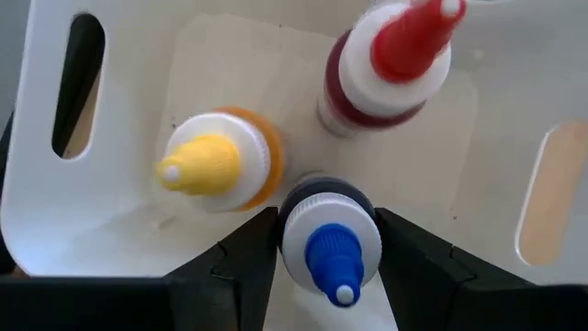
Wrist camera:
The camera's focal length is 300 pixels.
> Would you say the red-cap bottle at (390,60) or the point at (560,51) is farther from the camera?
point at (560,51)
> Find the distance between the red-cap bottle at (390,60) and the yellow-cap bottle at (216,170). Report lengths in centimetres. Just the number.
4.9
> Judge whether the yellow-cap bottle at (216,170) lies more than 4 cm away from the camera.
Yes.
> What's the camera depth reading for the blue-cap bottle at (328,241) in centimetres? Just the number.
7.5
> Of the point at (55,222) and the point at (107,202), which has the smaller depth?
point at (55,222)
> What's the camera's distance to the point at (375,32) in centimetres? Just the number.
7.4
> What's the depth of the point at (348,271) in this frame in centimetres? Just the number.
6.6
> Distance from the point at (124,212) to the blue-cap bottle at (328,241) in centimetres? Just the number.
12.7
